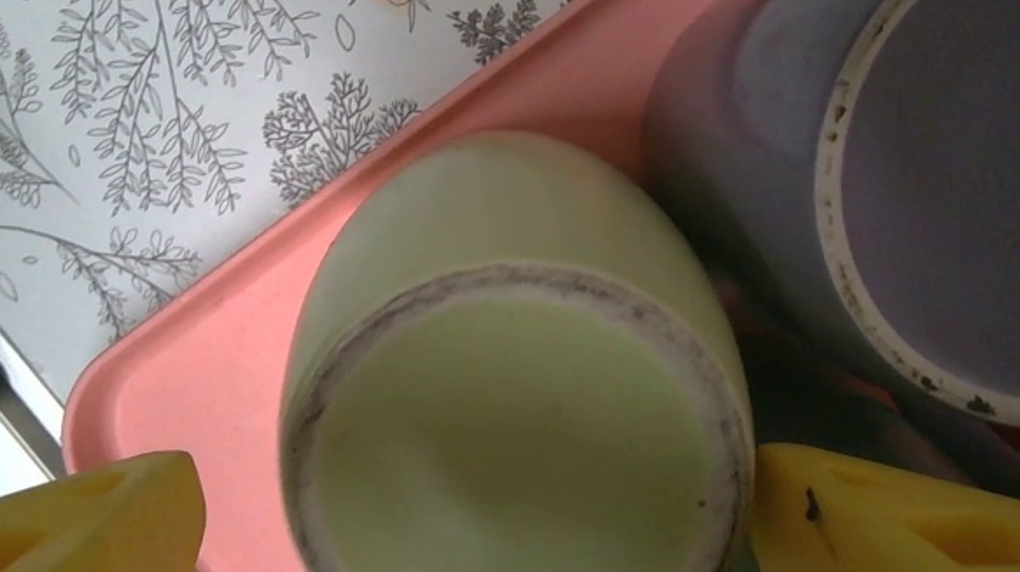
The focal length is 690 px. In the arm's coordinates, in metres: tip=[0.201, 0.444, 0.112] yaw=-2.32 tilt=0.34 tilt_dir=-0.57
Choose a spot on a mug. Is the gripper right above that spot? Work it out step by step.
Mug: at (516, 420)
Spot straight below the gripper: (473, 480)
Offset right in the picture ≈ 0.005 m
Offset up in the picture ≈ 0.012 m
Picture right, in the arm's axes = (cos(yaw), sin(yaw)) = (cos(-2.32), sin(-2.32)) = (-0.681, -0.732)
Picture up, in the arm's axes = (-sin(yaw), cos(yaw)) = (0.732, -0.681)
Move = offset right × picture right + offset up × picture up = 0.005 × (-0.681, -0.732) + 0.012 × (0.732, -0.681) = (0.005, -0.012) m
Goal = tip + move = (0.201, 0.444) + (0.005, -0.012) = (0.206, 0.432) m
Length of the move = √(0.005² + (-0.012)²) = 0.013 m
Lined up (within 0.02 m)? 0.013 < 0.02, so yes
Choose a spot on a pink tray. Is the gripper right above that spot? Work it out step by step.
Pink tray: at (193, 382)
Spot straight below the gripper: (473, 480)
Offset right in the picture ≈ -0.084 m
Offset up in the picture ≈ -0.020 m (as if seen from straight overhead; perspective puts the point's pixel above the landing spot)
Picture right, in the arm's axes = (cos(yaw), sin(yaw)) = (cos(-2.32), sin(-2.32)) = (-0.681, -0.732)
Picture up, in the arm's axes = (-sin(yaw), cos(yaw)) = (0.732, -0.681)
Move = offset right × picture right + offset up × picture up = -0.084 × (-0.681, -0.732) + (-0.020) × (0.732, -0.681) = (0.043, 0.075) m
Goal = tip + move = (0.201, 0.444) + (0.043, 0.075) = (0.244, 0.519) m
Length of the move = √(0.043² + 0.075²) = 0.086 m
Lined up (within 0.02 m)? 0.086 ≥ 0.02, so no
